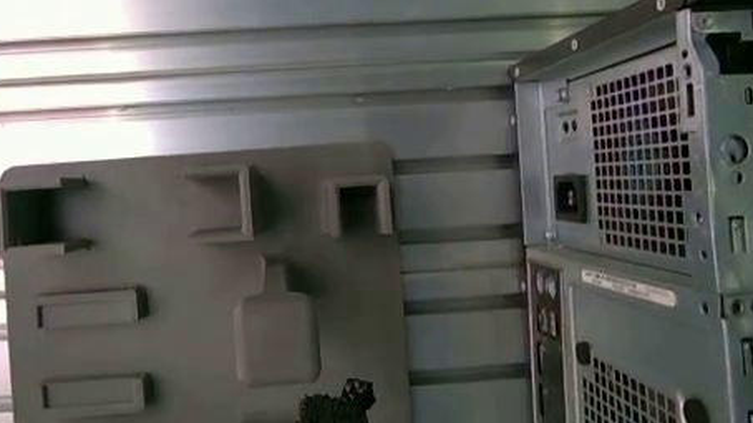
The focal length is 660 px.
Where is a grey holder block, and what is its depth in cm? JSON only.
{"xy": [277, 332], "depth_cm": 22.4}
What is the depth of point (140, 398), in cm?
34.7
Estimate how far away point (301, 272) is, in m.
0.363
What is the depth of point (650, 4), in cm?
22.9
